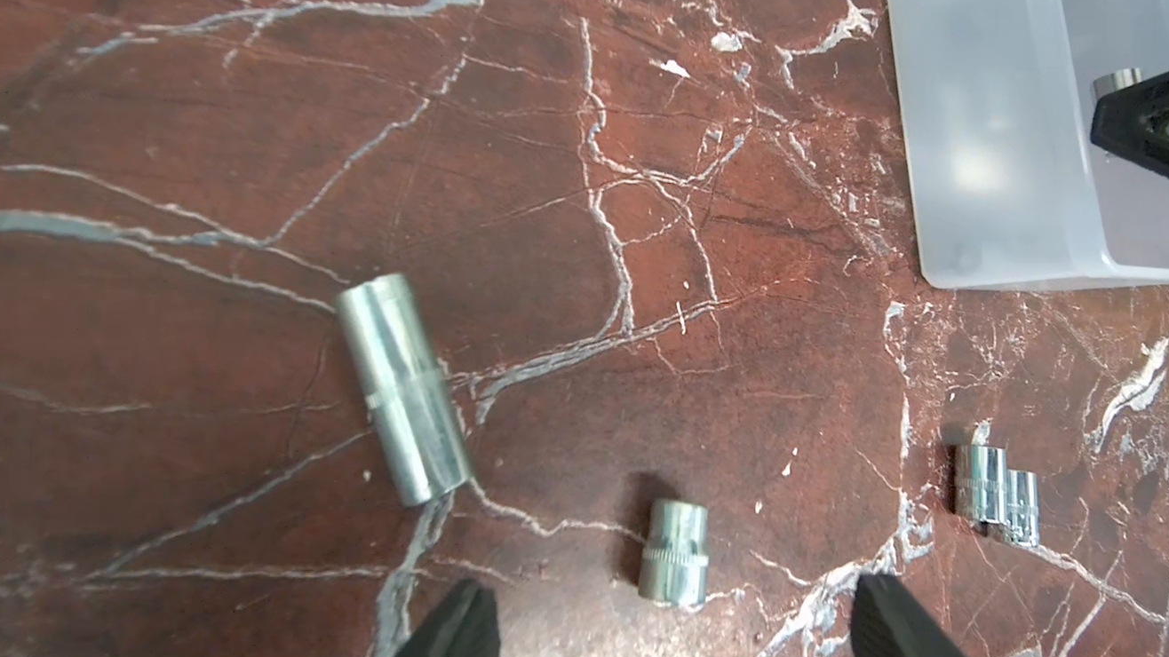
The short socket at pixel (677, 553) — how wide is it in reality? Give it in inches. Return JSON.
Answer: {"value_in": 0.7}
If you measured from the camera, would the long socket at pixel (408, 390) or the short socket at pixel (677, 553) be closer? Return JSON.
Answer: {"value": "long socket"}
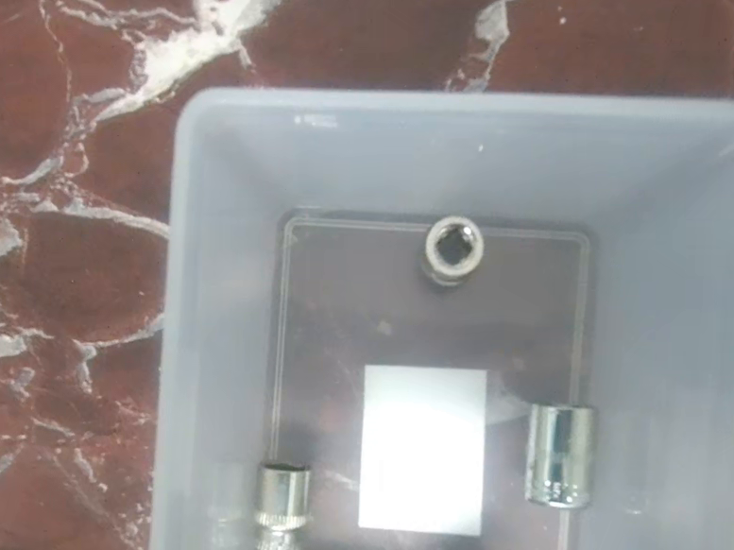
The white label — how wide is it in reality? Give it in inches. Return JSON.
Answer: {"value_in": 1.4}
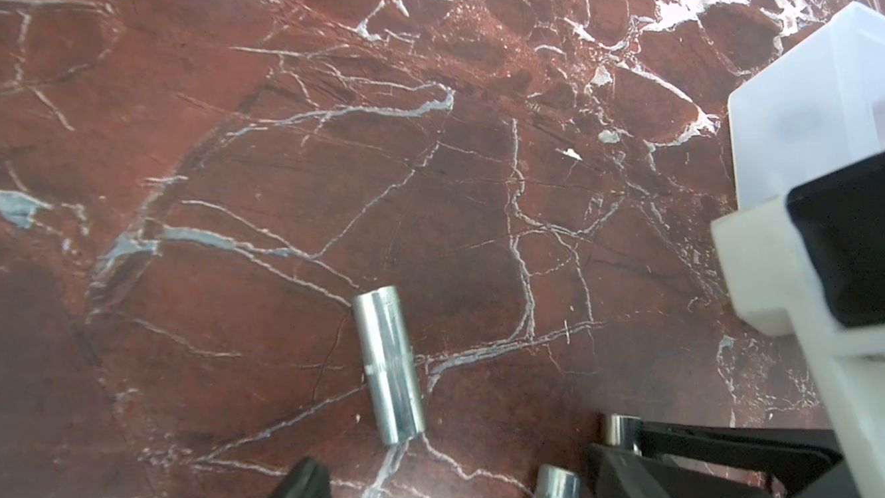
The long socket — how wide is it in reality? Give it in inches. Return JSON.
Answer: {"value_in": 0.6}
